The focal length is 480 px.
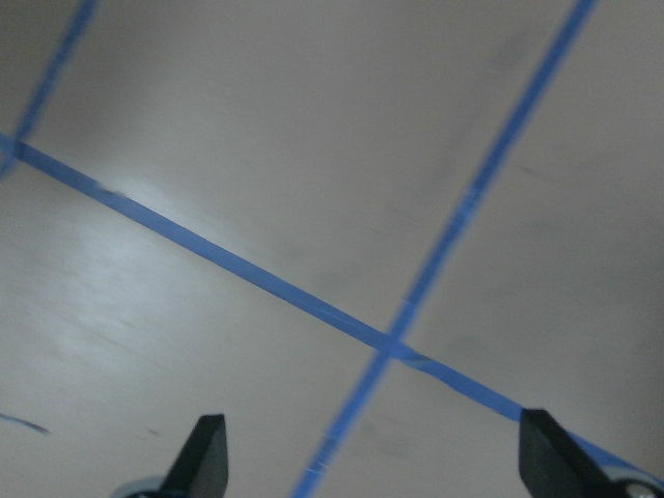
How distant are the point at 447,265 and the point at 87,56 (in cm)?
23.5

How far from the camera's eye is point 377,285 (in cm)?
26.9

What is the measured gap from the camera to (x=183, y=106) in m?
0.27

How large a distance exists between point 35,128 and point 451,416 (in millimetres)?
289

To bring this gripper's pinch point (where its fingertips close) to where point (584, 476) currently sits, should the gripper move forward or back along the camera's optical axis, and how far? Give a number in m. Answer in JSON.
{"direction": "back", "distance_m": 0.050}

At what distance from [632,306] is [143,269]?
0.27 metres

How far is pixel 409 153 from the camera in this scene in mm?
265

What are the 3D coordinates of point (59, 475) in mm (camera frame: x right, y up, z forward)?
(-166, -137, 284)

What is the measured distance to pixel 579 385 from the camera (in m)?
0.27

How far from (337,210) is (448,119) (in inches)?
3.08

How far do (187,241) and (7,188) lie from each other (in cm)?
11.1

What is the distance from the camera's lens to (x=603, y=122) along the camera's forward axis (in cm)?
25.8

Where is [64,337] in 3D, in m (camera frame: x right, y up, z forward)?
(-0.160, -0.054, 0.280)

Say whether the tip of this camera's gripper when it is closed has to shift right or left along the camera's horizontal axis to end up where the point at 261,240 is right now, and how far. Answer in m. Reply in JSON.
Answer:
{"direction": "left", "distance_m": 0.054}

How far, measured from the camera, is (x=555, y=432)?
0.13 meters

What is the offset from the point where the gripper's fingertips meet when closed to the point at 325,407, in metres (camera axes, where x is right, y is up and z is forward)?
(-0.018, -0.032, 0.115)

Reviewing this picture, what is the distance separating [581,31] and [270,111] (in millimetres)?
173

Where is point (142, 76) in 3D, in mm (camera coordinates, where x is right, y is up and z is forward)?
(-110, 96, 270)

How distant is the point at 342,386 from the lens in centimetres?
27.3

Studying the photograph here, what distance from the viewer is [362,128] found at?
26.5 cm

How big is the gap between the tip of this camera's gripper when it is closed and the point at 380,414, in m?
0.12

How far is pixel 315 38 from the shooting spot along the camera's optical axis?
26.4 centimetres
